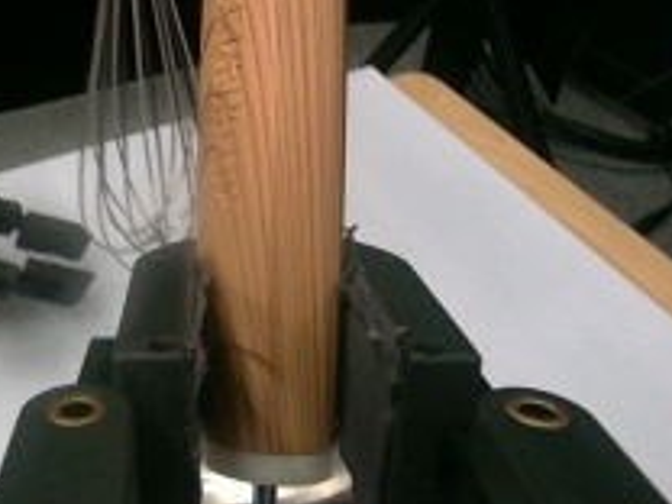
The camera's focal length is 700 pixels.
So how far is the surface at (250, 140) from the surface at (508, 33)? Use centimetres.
154.2 cm
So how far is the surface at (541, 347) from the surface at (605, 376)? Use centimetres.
3.6 cm
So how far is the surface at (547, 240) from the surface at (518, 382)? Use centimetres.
12.1 cm
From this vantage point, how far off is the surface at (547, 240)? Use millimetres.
495 mm
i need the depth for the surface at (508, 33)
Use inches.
60.5 in
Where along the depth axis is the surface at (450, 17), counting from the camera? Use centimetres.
155.1 cm
